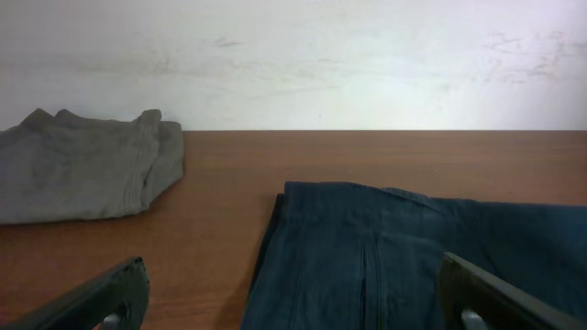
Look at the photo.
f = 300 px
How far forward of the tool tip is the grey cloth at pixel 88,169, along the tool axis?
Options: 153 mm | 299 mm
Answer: 299 mm
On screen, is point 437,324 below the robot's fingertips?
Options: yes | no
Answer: yes
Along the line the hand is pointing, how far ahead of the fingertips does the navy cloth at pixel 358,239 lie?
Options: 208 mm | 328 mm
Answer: 208 mm
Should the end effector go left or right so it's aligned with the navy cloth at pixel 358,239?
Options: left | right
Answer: right
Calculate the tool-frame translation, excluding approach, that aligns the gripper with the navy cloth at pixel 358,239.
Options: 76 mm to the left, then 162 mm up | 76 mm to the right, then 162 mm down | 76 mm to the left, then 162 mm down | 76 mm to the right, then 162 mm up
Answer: 76 mm to the right, then 162 mm down
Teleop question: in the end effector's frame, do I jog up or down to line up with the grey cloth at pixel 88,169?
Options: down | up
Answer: down
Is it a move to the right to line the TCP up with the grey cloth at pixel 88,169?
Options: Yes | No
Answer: No
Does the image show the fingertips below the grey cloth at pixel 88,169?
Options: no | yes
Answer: yes
